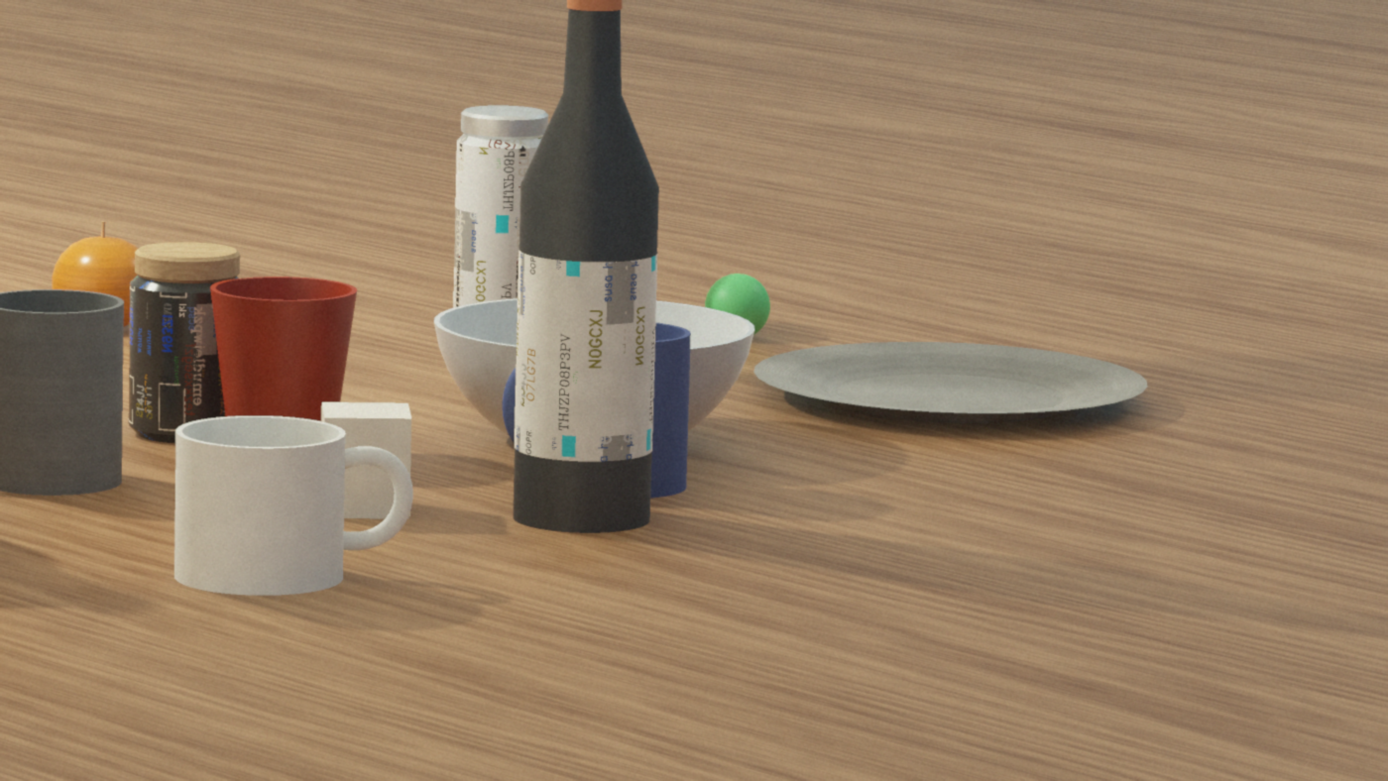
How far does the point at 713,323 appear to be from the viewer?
11.330ft

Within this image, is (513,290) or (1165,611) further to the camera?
(513,290)

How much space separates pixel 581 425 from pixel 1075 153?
1.590m

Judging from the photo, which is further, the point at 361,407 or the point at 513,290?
the point at 513,290

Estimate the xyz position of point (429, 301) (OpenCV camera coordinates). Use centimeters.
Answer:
(-17.8, -6.0, 387.9)

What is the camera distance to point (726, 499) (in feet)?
10.679

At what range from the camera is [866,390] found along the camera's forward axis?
3.576 meters

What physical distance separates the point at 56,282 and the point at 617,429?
68.7 centimetres

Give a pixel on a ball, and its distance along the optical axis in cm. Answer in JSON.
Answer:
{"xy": [741, 298], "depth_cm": 374.6}

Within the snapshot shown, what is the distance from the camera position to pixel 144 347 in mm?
3361

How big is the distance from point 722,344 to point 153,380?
1.091 feet

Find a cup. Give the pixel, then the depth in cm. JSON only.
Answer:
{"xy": [282, 344], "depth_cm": 329.4}

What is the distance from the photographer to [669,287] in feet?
13.000

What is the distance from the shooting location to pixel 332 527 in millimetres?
2995

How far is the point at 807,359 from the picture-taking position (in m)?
3.628

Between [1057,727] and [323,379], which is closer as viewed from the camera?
[1057,727]

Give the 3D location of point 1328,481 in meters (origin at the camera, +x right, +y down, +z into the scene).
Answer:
(0.369, 0.053, 3.356)

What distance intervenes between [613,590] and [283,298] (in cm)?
43.5

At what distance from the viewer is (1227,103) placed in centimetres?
500.3
